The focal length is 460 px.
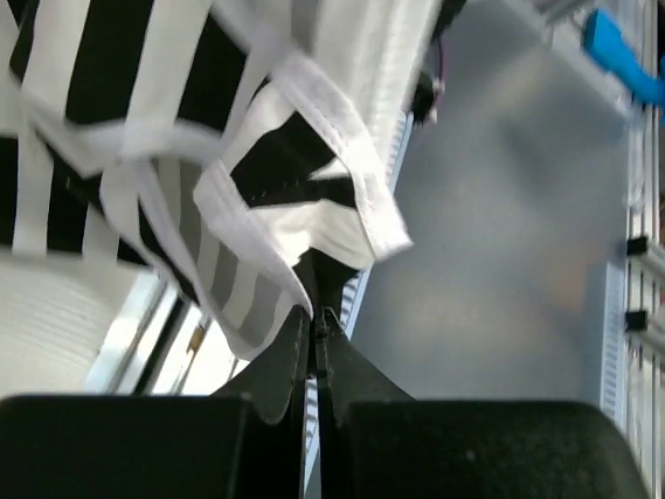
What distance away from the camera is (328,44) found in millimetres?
123

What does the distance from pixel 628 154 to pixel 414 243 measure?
0.471m

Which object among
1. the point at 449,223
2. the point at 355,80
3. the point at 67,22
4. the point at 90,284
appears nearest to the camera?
the point at 355,80

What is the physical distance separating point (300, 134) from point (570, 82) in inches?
25.93

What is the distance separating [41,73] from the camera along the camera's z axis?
15.7 centimetres

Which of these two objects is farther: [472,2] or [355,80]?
[472,2]

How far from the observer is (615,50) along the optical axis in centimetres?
69.9

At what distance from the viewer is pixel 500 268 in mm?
479

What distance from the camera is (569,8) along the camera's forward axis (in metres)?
0.631

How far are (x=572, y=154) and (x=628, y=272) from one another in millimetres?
174

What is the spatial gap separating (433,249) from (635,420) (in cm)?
35.0

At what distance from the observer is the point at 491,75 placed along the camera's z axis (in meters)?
0.551

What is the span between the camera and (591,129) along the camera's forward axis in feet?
2.126

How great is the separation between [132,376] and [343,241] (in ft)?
0.685

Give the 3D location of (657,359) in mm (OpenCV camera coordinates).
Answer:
(424, 144, 597)

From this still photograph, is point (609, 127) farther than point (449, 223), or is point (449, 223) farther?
point (609, 127)

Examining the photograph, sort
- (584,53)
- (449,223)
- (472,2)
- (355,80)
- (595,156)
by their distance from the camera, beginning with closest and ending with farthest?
(355,80), (449,223), (472,2), (595,156), (584,53)

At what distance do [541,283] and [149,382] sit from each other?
0.417 metres

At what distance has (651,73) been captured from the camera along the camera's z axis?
0.773m

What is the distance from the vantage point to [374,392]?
8.1 centimetres

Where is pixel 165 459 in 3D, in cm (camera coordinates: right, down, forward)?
(-1.2, 1.5, 3.1)

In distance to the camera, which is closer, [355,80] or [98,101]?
[355,80]

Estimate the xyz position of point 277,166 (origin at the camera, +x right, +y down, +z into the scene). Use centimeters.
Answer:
(-1.5, -2.3, 12.4)
